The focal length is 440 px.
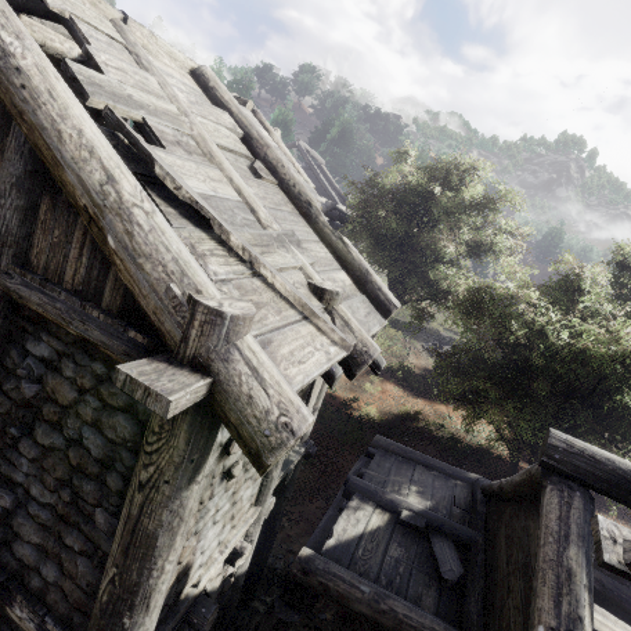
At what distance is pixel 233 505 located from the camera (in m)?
5.43

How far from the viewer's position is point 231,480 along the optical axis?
507 centimetres

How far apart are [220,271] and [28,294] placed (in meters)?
1.74

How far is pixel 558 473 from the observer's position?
4938 millimetres

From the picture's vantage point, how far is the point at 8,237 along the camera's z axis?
3.98m

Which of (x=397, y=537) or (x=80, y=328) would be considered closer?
(x=80, y=328)

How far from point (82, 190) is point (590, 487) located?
569 cm

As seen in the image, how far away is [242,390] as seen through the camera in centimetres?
327

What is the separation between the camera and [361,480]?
8383 millimetres

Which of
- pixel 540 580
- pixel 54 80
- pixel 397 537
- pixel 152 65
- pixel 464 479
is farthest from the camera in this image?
pixel 464 479

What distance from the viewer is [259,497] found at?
6.28 m

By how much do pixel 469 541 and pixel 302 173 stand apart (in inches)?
323

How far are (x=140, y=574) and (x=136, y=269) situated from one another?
2.47 m

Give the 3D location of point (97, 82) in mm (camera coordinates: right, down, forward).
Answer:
(-2485, -2664, 4792)

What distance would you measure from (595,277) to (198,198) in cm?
1057

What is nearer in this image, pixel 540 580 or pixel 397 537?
pixel 540 580

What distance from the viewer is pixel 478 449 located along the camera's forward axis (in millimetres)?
16099

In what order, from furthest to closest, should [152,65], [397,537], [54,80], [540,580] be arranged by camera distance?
[397,537], [152,65], [540,580], [54,80]

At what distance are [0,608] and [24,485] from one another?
1.22 metres

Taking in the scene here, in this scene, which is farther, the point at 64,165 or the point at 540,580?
the point at 540,580

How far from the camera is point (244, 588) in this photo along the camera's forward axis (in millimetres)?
9579

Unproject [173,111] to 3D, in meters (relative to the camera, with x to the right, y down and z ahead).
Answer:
(-2.00, -2.89, 6.00)

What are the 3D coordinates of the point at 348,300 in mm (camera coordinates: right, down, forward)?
(471, -237, 6574)
